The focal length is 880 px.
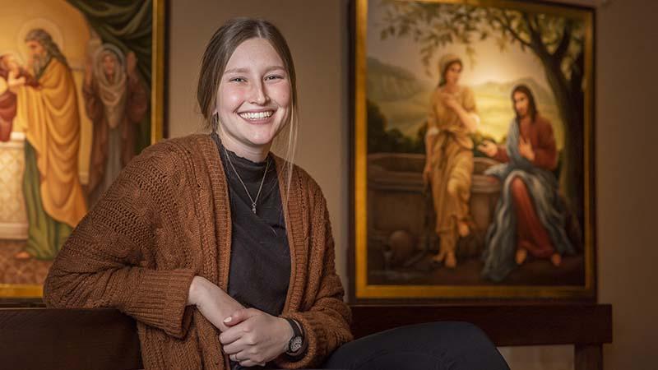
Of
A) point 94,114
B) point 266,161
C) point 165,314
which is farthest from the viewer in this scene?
point 94,114

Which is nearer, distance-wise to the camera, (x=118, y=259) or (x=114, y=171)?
(x=118, y=259)

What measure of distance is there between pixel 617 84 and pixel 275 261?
4.38 meters

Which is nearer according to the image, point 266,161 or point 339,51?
point 266,161

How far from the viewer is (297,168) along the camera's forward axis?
2.60 m

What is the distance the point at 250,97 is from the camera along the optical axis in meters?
2.29

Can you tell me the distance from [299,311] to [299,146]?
2.85 meters

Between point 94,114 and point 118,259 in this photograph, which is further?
point 94,114

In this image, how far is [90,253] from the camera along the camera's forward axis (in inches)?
81.7

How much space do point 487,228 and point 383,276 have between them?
781 mm

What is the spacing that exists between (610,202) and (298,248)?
4135mm

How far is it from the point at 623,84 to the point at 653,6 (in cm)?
63

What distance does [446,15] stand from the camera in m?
5.52

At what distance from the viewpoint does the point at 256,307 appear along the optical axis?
2.26 meters

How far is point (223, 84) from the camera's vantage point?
232 centimetres

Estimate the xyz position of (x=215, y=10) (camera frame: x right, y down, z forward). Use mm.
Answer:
(-649, -1002, 5055)

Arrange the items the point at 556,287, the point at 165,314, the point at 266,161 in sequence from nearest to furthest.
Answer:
the point at 165,314, the point at 266,161, the point at 556,287

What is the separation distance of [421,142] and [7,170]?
93.6 inches

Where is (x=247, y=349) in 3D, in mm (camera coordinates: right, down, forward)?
(-194, 392, 2107)

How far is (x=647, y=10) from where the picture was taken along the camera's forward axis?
6180 millimetres

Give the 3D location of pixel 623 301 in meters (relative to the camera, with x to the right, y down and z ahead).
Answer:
(2.01, 0.80, 6.02)

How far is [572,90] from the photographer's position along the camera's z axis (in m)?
5.85

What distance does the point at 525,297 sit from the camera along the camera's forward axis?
18.5 feet
